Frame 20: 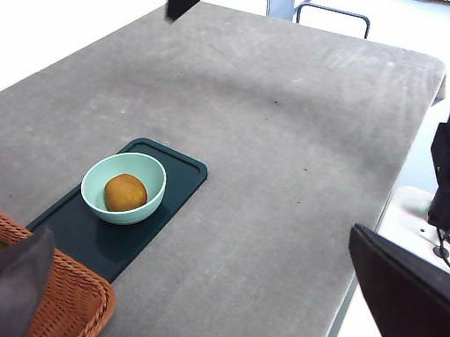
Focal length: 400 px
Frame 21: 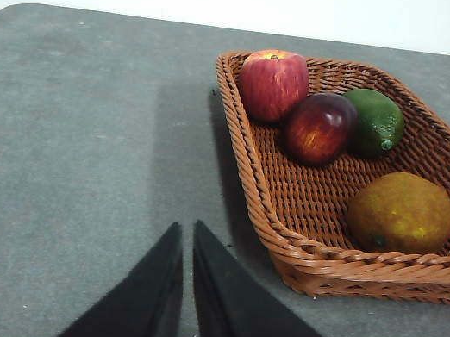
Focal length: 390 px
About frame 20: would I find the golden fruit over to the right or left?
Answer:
left
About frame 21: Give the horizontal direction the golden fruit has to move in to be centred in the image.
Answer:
left
